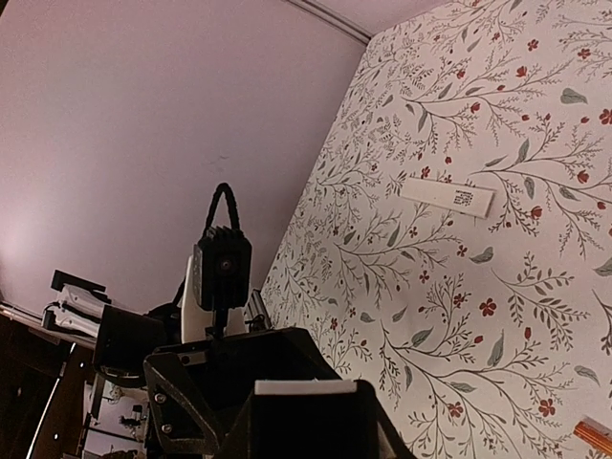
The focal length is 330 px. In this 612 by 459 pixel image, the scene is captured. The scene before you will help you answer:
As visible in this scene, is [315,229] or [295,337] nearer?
[295,337]

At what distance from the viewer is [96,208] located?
2.187 ft

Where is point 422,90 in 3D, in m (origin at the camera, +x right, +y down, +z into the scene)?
(0.175, -0.211, 0.449)

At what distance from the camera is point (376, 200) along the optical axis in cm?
47.4

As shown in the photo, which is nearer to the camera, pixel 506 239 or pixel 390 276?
pixel 506 239

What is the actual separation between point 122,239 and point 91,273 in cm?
13.0

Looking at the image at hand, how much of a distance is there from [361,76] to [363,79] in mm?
20

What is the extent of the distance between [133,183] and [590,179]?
80.4cm

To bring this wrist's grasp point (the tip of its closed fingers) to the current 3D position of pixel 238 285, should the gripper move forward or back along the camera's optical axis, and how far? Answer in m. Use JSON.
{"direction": "forward", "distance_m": 0.121}

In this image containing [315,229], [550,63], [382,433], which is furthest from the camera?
[315,229]

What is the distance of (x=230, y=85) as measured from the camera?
27.39 inches

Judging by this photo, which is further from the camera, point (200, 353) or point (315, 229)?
point (315, 229)

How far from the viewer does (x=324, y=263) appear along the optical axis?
554 mm

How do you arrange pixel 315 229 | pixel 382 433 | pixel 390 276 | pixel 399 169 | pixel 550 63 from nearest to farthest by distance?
pixel 382 433 < pixel 550 63 < pixel 390 276 < pixel 399 169 < pixel 315 229

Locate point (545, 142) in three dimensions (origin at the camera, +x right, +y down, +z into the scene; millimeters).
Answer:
(219, -78, 239)

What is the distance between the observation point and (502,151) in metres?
0.28

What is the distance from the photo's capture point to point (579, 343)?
16.5 centimetres

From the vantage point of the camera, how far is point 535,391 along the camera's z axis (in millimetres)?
182

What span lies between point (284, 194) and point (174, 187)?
268 mm

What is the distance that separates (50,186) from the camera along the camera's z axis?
2.015 ft

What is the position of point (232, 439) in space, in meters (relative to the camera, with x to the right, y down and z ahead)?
(-0.017, 0.048, 0.062)

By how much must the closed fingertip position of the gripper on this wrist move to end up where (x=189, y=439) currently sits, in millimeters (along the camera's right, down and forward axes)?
(-67, 65, 55)

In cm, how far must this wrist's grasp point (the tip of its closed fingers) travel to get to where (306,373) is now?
11.3

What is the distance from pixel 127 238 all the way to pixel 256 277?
0.34 metres

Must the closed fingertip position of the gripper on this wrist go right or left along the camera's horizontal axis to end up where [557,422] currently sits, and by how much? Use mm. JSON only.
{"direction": "right", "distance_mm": 176}

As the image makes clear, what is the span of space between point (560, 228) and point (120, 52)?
0.85 m

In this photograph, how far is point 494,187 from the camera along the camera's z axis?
0.934ft
